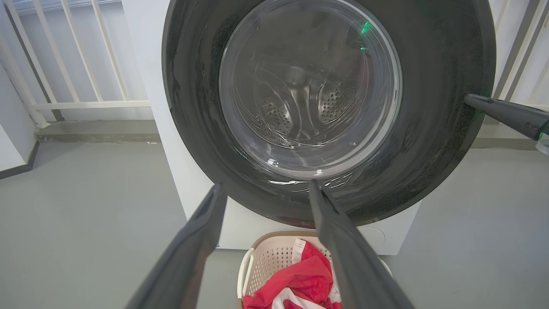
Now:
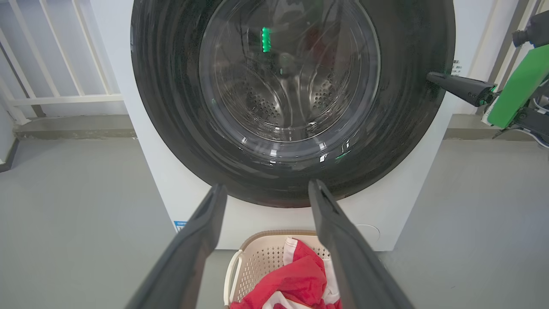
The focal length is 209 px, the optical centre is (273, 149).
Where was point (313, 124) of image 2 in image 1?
[321, 132]
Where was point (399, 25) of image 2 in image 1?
[400, 43]
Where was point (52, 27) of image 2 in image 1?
[75, 37]
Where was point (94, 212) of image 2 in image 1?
[111, 212]
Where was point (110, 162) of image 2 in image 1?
[125, 165]
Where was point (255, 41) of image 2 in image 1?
[267, 54]
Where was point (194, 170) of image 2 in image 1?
[211, 172]
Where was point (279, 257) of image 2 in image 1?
[288, 257]
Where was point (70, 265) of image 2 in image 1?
[89, 261]
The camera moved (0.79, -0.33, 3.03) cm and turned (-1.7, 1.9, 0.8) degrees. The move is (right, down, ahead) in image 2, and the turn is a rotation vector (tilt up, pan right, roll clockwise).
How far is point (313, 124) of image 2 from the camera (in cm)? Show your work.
Match in image 1: (321, 132)
Lens distortion: small
With the camera's turn undone = (321, 132) rotated by (1.7, -1.9, -0.8) degrees = (314, 125)
Shift in x = 314 - 313 = 1 px, too small to triangulate
Estimated depth ~ 38.5 cm
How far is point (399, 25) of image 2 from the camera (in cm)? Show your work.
Match in image 1: (400, 43)
Lens distortion: small
With the camera's turn undone = (400, 43) rotated by (1.7, -1.9, -0.8) degrees = (391, 36)
Shift in y = 36 - 25 = 11 px
Pixels from centre = 36 - 149 = -113 px
Depth = (focal length * move down - pixels from centre * move ahead) / shift = (209 * (-0.33) - (-113) * 3.03) / 11 = (-68.97 - (-342.39)) / 11 = 273.42 / 11 = 24.9 cm
